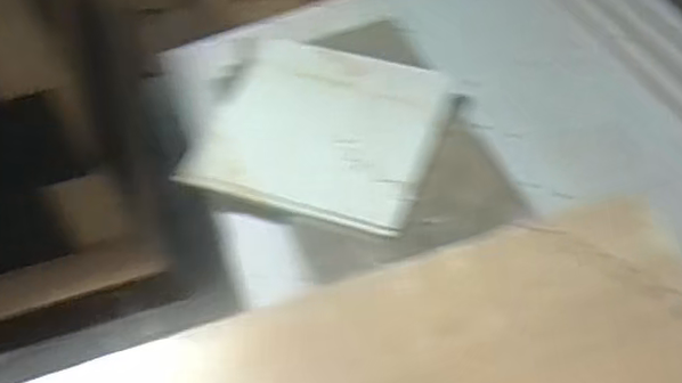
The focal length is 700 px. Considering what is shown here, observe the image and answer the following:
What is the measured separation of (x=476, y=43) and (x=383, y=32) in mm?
217

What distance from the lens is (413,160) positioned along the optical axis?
4.451 ft

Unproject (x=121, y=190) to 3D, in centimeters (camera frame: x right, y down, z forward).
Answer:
(-53.4, -0.1, 170.2)

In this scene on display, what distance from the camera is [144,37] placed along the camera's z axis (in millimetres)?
2392

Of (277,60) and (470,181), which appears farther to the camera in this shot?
(277,60)

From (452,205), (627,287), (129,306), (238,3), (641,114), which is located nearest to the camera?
(627,287)

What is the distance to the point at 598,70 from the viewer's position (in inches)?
59.78

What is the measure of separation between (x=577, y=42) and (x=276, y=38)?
0.682 metres

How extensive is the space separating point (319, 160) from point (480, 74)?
19.18 inches

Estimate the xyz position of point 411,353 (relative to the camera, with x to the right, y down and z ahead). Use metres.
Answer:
(0.060, 0.138, 0.596)

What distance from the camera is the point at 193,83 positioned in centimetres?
156.7

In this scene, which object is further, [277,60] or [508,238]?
[277,60]

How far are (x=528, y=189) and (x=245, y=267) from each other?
607 millimetres

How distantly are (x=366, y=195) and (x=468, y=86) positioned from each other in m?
0.472

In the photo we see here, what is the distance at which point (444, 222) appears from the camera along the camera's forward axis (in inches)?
49.69

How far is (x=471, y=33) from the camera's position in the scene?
1.636 meters

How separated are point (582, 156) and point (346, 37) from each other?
1.919 ft

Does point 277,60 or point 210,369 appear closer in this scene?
point 210,369

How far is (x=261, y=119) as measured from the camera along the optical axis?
1461 mm

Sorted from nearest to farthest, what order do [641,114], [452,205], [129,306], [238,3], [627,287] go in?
[627,287]
[452,205]
[641,114]
[129,306]
[238,3]

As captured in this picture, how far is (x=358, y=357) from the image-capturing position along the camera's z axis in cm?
60.8

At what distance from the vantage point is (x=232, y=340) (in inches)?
25.12

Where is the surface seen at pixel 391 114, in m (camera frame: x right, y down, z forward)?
(0.104, -0.158, 1.434)
